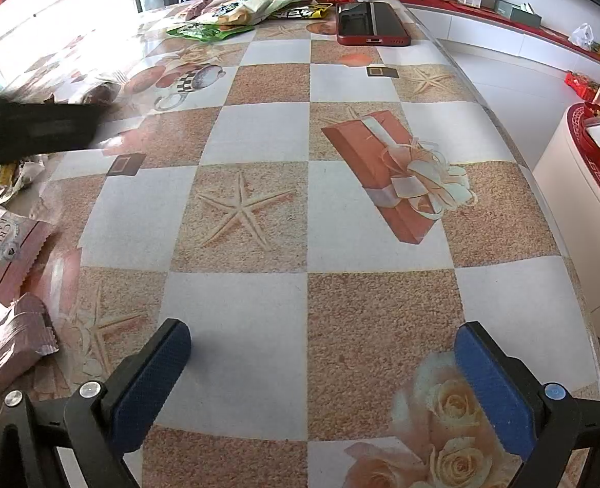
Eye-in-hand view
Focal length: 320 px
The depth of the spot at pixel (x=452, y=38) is 141.6cm.
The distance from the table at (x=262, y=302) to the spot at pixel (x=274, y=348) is 1.9cm.
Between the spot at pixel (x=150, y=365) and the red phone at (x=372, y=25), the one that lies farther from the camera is the red phone at (x=372, y=25).
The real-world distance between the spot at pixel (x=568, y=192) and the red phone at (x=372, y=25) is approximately 62.0cm.
